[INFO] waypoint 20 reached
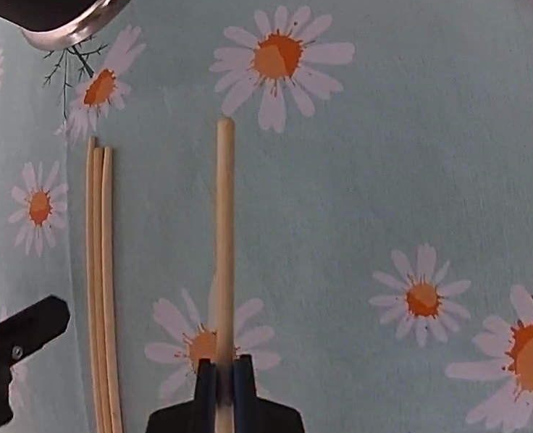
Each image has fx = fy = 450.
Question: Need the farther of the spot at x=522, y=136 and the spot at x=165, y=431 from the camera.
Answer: spot at x=522, y=136

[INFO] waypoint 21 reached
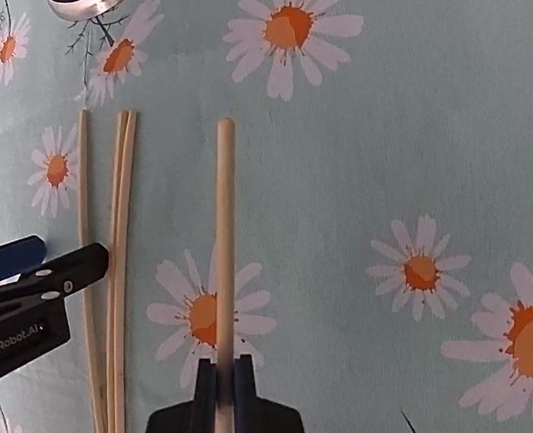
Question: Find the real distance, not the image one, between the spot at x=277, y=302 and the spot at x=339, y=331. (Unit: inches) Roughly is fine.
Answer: 1

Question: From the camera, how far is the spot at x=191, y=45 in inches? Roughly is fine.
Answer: 8

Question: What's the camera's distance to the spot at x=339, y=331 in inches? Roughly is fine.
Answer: 7

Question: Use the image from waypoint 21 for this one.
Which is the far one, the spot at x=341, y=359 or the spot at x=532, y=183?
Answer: spot at x=341, y=359

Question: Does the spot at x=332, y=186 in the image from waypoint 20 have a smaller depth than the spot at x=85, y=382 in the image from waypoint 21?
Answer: Yes

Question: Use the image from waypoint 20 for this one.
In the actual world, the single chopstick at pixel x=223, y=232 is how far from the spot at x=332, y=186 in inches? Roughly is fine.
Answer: 2

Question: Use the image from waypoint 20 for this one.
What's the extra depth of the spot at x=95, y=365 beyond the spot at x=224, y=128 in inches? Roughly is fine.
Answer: 2

